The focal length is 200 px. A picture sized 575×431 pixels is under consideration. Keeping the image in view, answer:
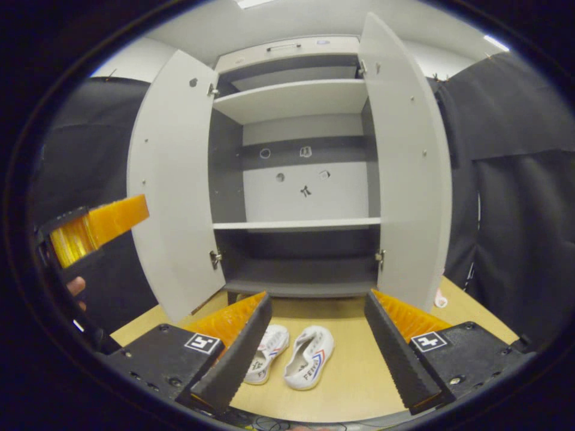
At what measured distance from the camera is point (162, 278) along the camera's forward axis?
1.088 ft

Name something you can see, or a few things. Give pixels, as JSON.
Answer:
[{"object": "wooden table", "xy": [348, 371]}]

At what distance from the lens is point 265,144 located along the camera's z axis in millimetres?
735

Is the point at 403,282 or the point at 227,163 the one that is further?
the point at 227,163

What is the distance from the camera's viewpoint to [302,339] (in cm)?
36.3

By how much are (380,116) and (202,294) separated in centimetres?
66.6

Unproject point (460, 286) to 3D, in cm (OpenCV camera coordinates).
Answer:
(115.5, 55.2, 80.5)

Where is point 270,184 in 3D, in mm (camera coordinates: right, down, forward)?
(-70, -139, 756)

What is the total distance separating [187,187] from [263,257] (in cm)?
43.7

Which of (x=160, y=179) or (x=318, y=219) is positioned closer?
(x=160, y=179)

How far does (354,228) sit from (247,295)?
1.613ft

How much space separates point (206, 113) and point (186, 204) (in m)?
0.334

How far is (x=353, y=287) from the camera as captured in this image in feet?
1.479

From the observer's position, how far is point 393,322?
8.5 centimetres

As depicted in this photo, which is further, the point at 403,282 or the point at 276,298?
the point at 276,298

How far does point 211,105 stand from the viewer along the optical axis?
498 mm

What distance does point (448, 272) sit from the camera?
2.734 ft

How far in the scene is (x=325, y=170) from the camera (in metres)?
0.697
